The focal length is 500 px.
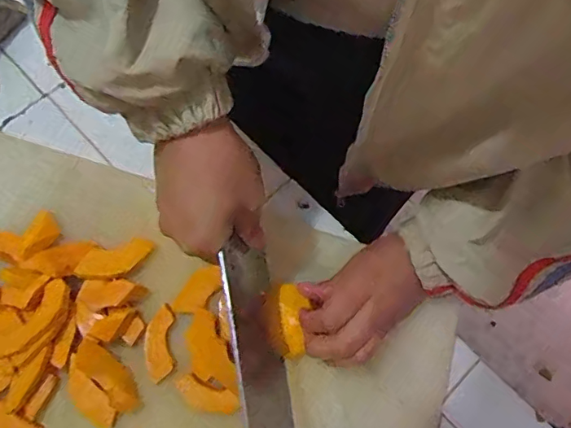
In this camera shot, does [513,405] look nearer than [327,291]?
No

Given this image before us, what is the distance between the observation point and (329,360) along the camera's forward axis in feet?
1.233

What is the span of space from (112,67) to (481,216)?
0.871 feet

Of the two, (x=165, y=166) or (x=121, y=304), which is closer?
(x=165, y=166)

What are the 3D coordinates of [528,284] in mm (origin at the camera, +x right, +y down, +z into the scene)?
(188, 54, 387)

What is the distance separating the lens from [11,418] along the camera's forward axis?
1.268 feet

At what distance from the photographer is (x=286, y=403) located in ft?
1.280

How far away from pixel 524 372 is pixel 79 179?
1.089m

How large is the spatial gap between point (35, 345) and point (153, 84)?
0.818 ft

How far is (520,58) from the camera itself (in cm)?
22.0

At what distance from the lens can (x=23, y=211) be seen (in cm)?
45.4

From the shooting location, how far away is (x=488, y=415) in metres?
0.470

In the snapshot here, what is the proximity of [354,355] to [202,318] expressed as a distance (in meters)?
0.135

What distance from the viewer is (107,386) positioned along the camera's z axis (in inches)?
15.60

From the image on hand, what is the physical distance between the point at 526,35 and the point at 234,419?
1.122ft

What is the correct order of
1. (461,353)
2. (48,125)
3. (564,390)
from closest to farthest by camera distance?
(461,353), (48,125), (564,390)

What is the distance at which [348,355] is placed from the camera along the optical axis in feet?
1.223

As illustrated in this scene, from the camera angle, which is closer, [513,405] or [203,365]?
[203,365]

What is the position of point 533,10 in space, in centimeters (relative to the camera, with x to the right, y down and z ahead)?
(9.8, -8.0, 19.8)

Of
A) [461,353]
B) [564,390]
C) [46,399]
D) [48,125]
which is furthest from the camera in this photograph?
[564,390]

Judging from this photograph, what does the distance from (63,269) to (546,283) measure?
0.389 meters

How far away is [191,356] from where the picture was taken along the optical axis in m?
0.417

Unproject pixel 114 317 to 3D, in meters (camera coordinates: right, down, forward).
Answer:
(-0.141, 0.086, 0.412)
